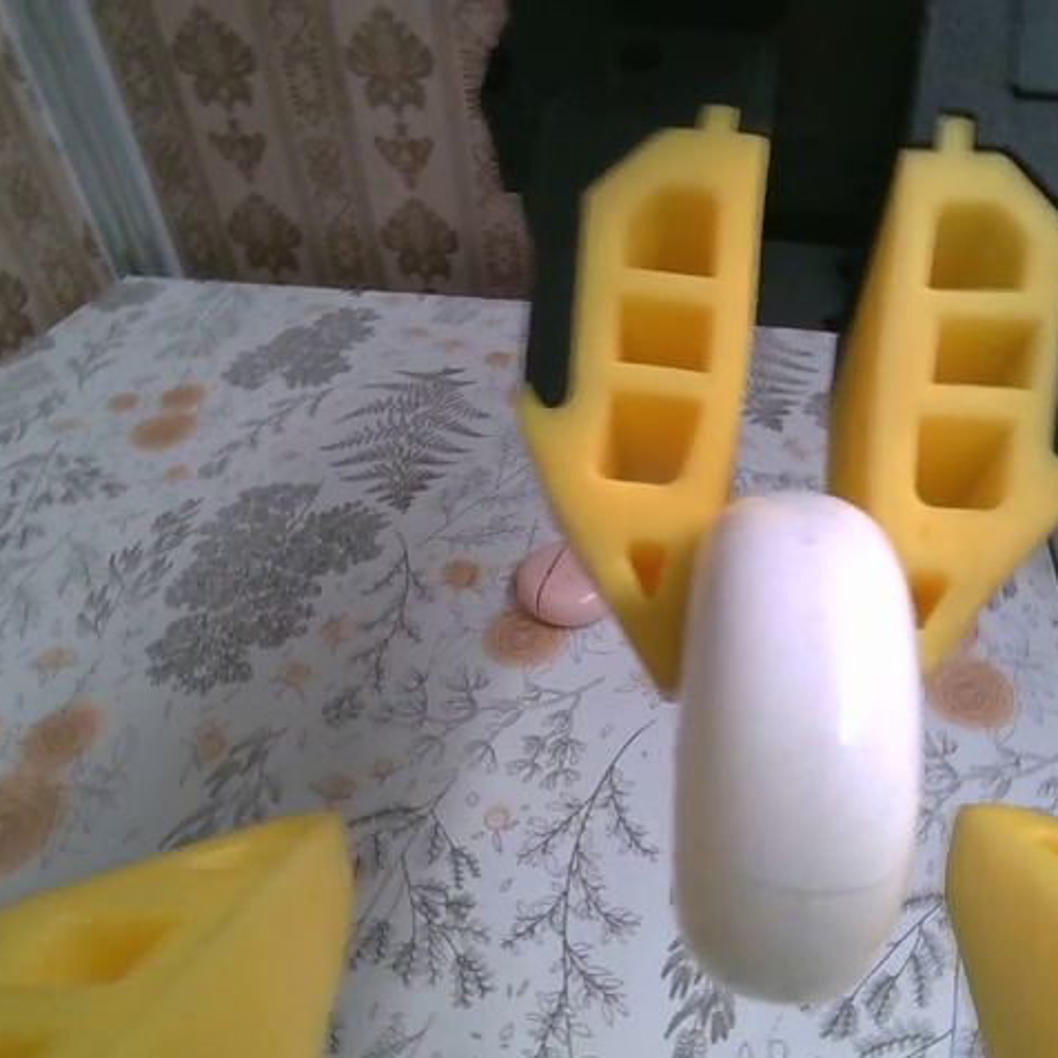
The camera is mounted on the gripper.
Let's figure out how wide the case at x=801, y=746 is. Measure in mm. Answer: 21 mm
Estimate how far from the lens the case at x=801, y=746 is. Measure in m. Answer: 0.068 m
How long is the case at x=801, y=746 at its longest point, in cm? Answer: 4.7 cm
